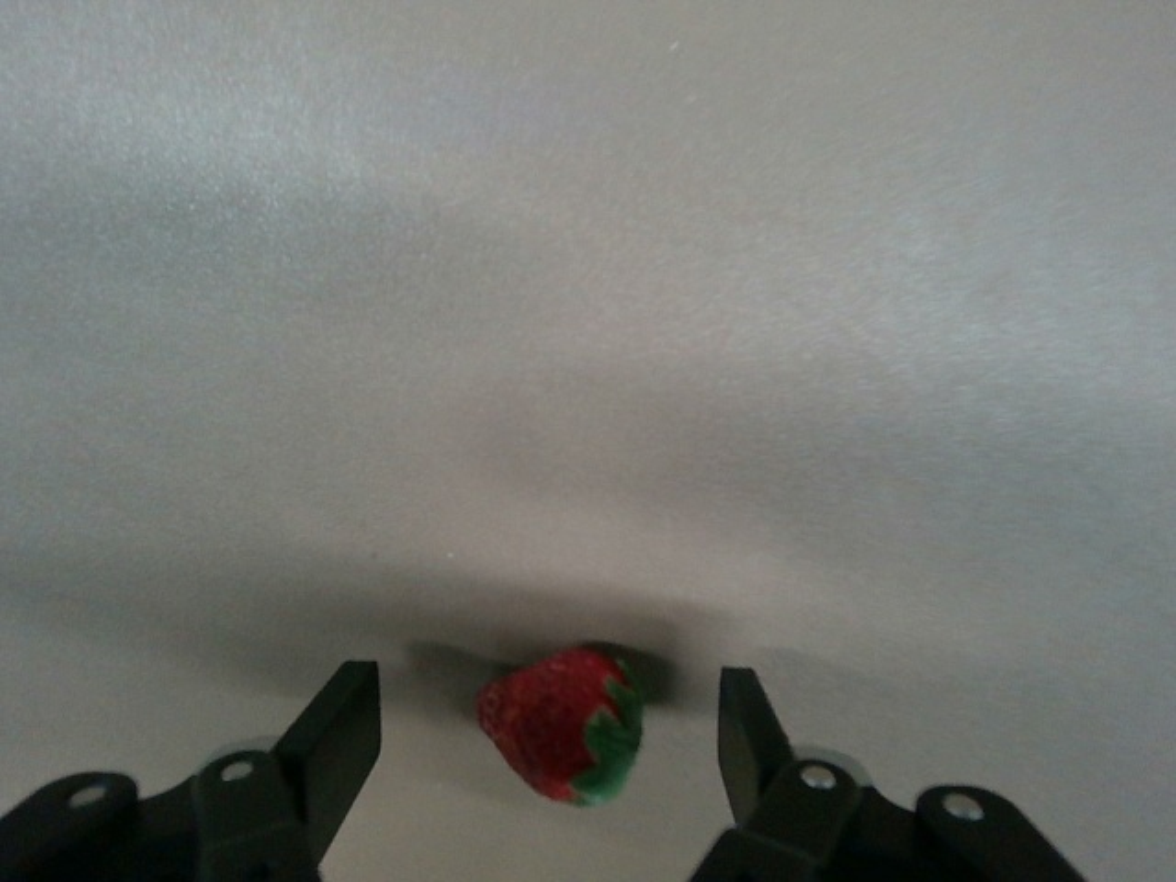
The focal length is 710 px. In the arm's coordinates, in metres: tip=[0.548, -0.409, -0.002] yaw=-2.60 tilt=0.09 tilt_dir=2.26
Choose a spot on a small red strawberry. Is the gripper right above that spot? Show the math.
Small red strawberry: pixel (561, 717)
Spot straight below the gripper: (549, 718)
Gap right in the picture ≈ 0.004 m
Gap up in the picture ≈ 0.010 m
Picture right, in the arm's axes = (cos(yaw), sin(yaw)) = (cos(-2.60), sin(-2.60)) = (-0.857, -0.516)
Picture up, in the arm's axes = (-sin(yaw), cos(yaw)) = (0.516, -0.857)
Move = gap right × picture right + gap up × picture up = 0.004 × (-0.857, -0.516) + 0.010 × (0.516, -0.857) = (0.002, -0.011) m
Goal = tip + move = (0.548, -0.409) + (0.002, -0.011) = (0.550, -0.420) m
Distance to move = √(0.002² + (-0.011)²) = 0.011 m
Lined up (within 0.02 m)? 0.011 < 0.02, so yes
